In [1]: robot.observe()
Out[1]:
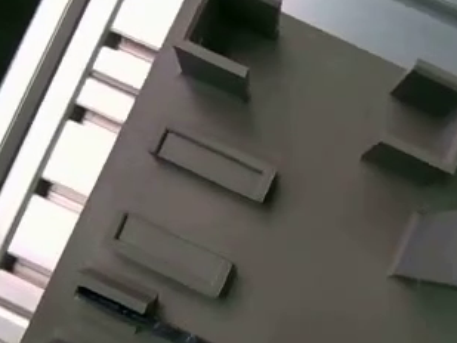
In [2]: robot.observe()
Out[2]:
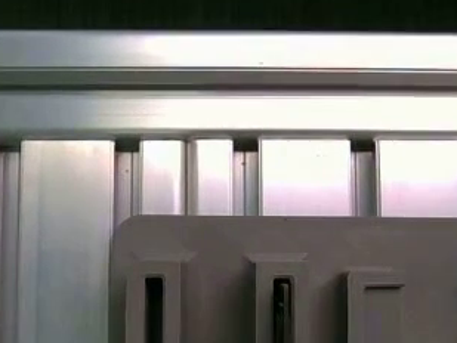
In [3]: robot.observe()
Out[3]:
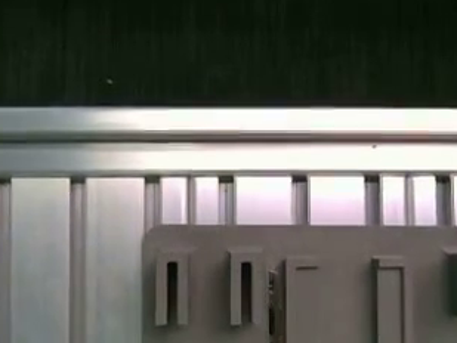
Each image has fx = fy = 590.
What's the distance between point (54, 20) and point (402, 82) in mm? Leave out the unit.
677
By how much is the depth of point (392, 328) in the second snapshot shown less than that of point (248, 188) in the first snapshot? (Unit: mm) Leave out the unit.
91
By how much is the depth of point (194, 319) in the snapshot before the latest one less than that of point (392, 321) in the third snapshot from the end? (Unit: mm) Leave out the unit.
84
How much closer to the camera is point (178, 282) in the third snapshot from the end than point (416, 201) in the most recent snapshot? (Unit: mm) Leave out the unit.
45
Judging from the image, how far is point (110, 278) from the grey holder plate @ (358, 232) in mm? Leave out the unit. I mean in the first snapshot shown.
117
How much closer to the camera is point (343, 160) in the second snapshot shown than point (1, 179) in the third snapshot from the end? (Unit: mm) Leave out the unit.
91
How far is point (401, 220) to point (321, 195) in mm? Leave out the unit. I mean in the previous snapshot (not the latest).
27
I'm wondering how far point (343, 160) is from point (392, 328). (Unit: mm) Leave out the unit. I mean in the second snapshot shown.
57
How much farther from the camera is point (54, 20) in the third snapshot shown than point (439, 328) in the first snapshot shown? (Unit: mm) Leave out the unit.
881
